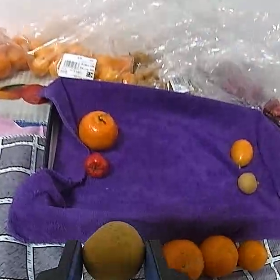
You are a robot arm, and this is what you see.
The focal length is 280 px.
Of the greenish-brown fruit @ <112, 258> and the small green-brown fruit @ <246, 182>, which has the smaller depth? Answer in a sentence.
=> Comparing how far the greenish-brown fruit @ <112, 258> and the small green-brown fruit @ <246, 182> are from the camera, the nearer is the greenish-brown fruit.
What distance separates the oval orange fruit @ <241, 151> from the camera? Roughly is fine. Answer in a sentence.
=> In this image, the depth of the oval orange fruit @ <241, 151> is roughly 13 inches.
